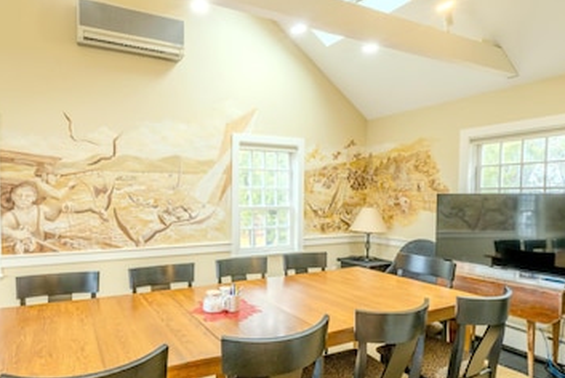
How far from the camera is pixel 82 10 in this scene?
2.86 meters

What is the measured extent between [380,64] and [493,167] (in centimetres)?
153

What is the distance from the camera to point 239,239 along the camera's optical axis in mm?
3873

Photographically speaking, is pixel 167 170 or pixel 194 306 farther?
pixel 167 170

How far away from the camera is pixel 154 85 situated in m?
3.34

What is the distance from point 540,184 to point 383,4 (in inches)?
84.9

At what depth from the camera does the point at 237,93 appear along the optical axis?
3.90 metres

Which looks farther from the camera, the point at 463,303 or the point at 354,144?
the point at 354,144

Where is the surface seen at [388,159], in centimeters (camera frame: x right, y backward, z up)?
(123, -483, 35)

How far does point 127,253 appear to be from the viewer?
3174mm

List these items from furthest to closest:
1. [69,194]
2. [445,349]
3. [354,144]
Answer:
[354,144], [69,194], [445,349]

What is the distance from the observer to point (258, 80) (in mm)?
4074

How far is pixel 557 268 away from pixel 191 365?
3.08 metres

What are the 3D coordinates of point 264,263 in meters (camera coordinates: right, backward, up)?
(-0.18, -2.88, -0.60)

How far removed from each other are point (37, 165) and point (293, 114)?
2.75m

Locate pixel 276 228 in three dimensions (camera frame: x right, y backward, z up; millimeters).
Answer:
(-135, -4355, -481)

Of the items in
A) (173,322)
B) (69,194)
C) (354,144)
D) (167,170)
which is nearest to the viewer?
(173,322)

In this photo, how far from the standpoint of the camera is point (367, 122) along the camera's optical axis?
513 centimetres

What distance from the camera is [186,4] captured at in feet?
11.6

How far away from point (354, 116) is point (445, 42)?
1.91 m

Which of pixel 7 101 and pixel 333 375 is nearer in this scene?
pixel 333 375

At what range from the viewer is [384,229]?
4560mm

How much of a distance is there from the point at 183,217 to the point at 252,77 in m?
1.70
